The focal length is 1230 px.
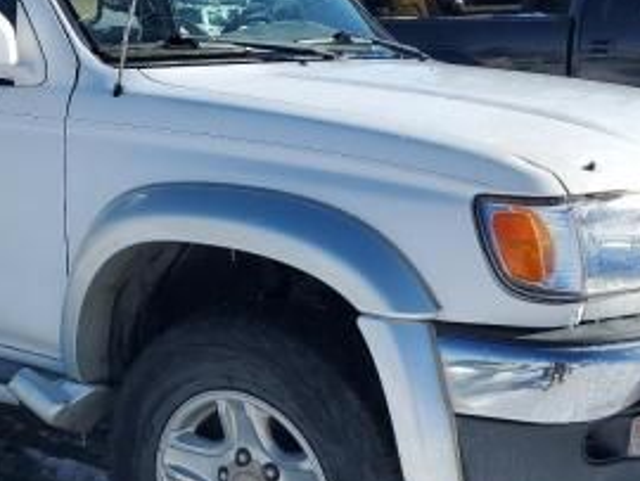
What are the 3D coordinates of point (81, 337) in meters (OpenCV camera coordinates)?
(-0.64, 0.26, 3.25)

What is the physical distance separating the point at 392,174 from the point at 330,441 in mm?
616

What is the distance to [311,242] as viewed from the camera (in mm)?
2730

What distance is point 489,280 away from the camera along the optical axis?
2609 mm

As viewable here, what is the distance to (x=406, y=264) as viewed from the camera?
8.79 feet

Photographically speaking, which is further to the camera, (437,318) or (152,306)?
(152,306)

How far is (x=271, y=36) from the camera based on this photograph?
3817 mm

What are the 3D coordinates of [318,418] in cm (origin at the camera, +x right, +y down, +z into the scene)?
(0, 40, 279)

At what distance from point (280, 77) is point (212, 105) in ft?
1.19

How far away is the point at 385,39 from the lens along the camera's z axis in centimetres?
434

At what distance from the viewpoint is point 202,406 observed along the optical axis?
301 cm

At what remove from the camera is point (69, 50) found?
3327mm

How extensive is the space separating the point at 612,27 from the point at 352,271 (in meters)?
6.65

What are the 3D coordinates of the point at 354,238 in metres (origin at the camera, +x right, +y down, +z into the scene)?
(0.07, 0.00, 2.72)

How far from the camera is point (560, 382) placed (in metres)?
2.57

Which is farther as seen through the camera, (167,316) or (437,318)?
(167,316)

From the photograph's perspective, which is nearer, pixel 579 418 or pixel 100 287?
pixel 579 418

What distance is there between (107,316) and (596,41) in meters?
6.33

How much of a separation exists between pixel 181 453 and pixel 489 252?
97cm

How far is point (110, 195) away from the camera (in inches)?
123

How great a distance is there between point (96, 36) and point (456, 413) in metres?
1.51
